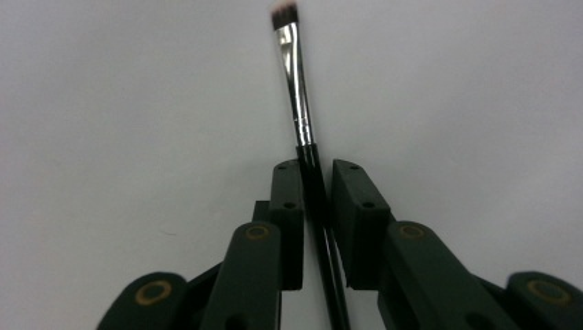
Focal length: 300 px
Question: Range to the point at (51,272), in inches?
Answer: About 4.5 in.

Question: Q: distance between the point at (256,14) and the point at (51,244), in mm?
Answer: About 115 mm.

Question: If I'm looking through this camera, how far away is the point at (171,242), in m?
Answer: About 0.113 m.

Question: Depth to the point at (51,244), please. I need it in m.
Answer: About 0.113 m.

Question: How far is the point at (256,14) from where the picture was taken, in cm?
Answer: About 10.5 cm.

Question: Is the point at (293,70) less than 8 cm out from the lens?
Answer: Nope.

